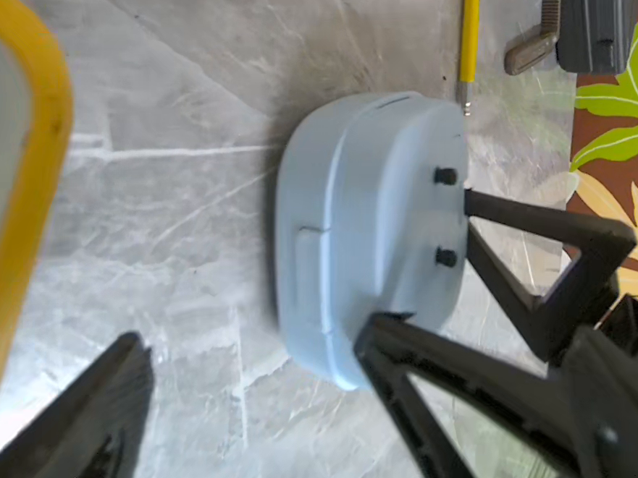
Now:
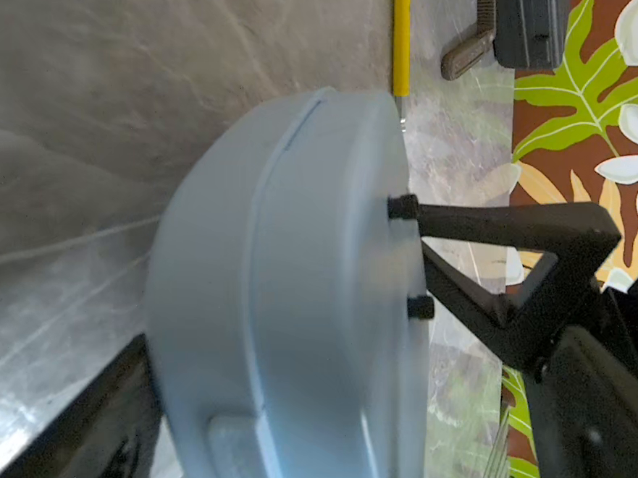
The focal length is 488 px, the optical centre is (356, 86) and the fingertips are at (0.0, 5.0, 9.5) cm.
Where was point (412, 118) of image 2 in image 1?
[475, 109]
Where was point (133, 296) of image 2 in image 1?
[253, 205]
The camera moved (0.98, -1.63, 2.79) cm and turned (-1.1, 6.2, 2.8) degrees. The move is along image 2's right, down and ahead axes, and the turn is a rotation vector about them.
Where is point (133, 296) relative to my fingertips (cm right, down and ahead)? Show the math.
In image 1: (253, 205)
Lens distortion: small
Corrected for the turn = (253, 205) rotated by (1.1, -6.2, -2.8) degrees = (203, 205)
Parallax in y = 205 - 296 = -91 px
Pixels from centre = 205 - 86 = 119 px
Depth = (focal length * move down - pixels from centre * move ahead) / parallax = (488 * (-1.63) - 119 * 2.79) / (-91) = (-795.44 - 332.01) / (-91) = -1127.45 / (-91) = 12.4 cm
Right of the camera: about -5.7 cm
Down from the camera: about 5.0 cm
Offset = (right, down, depth) - fingertips = (-5.7, 5.0, 12.4) - (0.0, 5.0, 9.5) = (-5.7, 0.0, 2.9) cm
Between the fingers? no
